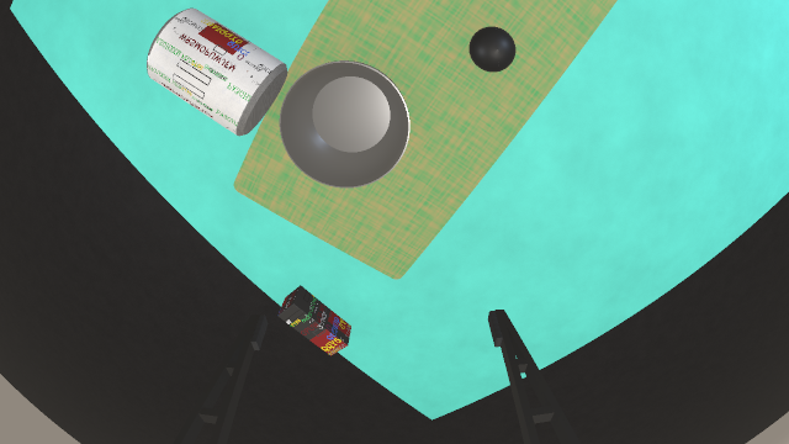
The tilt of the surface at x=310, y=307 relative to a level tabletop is 89 deg.
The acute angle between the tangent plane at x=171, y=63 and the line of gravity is 88 deg.
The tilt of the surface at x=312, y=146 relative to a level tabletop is 58 deg.
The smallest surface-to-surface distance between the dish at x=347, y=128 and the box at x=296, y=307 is 16 centimeters.
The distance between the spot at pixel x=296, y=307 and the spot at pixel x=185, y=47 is 29 centimeters.
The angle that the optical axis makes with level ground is 61 deg.
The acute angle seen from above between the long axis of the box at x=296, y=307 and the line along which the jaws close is 50 deg.
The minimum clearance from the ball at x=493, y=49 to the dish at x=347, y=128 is 7 centimeters.
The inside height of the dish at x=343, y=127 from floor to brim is 4 centimeters.
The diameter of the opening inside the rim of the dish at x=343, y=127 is 11 centimeters.
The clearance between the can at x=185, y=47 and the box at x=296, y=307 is 20 centimeters.
